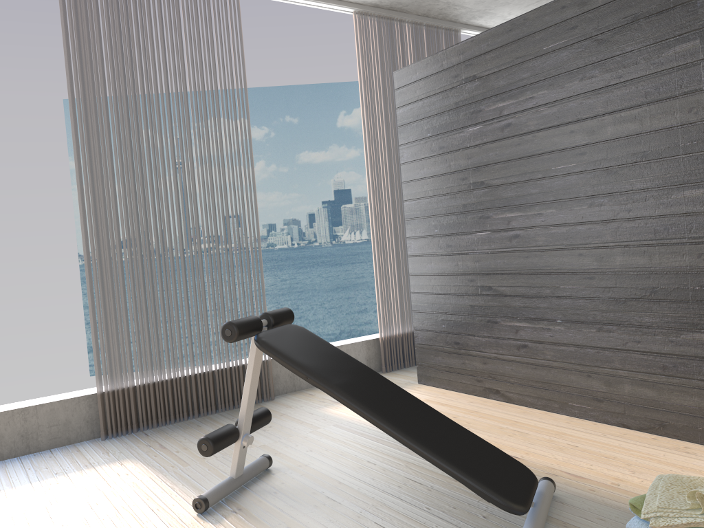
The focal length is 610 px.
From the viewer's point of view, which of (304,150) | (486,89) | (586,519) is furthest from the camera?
(304,150)

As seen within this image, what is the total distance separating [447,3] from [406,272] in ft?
6.82

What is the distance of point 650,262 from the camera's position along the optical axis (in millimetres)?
2785

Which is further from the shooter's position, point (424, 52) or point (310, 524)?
point (424, 52)

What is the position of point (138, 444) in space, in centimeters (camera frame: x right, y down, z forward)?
(-117, 99, 335)

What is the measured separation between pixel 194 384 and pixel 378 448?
139 cm

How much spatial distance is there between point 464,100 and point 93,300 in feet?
8.07

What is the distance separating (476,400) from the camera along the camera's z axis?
12.1 feet

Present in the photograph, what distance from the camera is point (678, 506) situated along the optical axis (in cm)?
178

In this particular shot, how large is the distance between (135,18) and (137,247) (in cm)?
136

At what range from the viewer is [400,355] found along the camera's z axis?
4.73 m

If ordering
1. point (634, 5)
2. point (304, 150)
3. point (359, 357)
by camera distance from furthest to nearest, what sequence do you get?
1. point (304, 150)
2. point (359, 357)
3. point (634, 5)

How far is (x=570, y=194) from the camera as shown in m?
3.09

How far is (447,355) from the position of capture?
3947mm

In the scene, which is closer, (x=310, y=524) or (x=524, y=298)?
(x=310, y=524)

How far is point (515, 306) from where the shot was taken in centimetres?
345

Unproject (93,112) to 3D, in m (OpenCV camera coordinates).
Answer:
(-1.48, -0.87, 3.48)

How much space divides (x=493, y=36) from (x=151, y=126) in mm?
2063

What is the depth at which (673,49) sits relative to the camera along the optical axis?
2618 mm

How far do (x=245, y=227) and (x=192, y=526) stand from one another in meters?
2.12

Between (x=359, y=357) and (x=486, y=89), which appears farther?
(x=359, y=357)

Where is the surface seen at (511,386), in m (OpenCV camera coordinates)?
(0.92, 0.71, 3.53)

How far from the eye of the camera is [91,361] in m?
32.5
